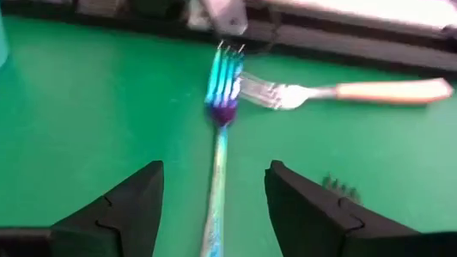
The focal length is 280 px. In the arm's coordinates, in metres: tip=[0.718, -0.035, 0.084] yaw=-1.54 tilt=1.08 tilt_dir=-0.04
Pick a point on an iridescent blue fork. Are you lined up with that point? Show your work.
Iridescent blue fork: pixel (218, 133)
Going straight down, the gripper lands at: (190, 233)
Error right in the picture ≈ 0.020 m
Error up in the picture ≈ 0.071 m
Picture right, in the arm's axes = (cos(yaw), sin(yaw)) = (cos(-1.54), sin(-1.54)) = (0.031, -1.000)
Picture up, in the arm's axes = (-sin(yaw), cos(yaw)) = (1.000, 0.031)
Move = error right · picture right + error up · picture up = 0.020 · (0.031, -1.000) + 0.071 · (1.000, 0.031) = (0.072, -0.018) m
New position = tip + move = (0.718, -0.035) + (0.072, -0.018) = (0.790, -0.053) m
Length of the move = √(0.072² + (-0.018)²) = 0.074 m
Lined up (within 0.02 m)? 0.074 ≥ 0.02, so no
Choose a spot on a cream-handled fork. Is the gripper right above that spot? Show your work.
Cream-handled fork: pixel (374, 92)
Going straight down, the gripper lands at: (190, 233)
Error right in the picture ≈ 0.163 m
Error up in the picture ≈ 0.127 m
Picture right, in the arm's axes = (cos(yaw), sin(yaw)) = (cos(-1.54), sin(-1.54)) = (0.031, -1.000)
Picture up, in the arm's axes = (-sin(yaw), cos(yaw)) = (1.000, 0.031)
Move = error right · picture right + error up · picture up = 0.163 · (0.031, -1.000) + 0.127 · (1.000, 0.031) = (0.132, -0.159) m
New position = tip + move = (0.718, -0.035) + (0.132, -0.159) = (0.850, -0.194) m
Length of the move = √(0.132² + (-0.159)²) = 0.207 m
Lined up (within 0.02 m)? 0.207 ≥ 0.02, so no
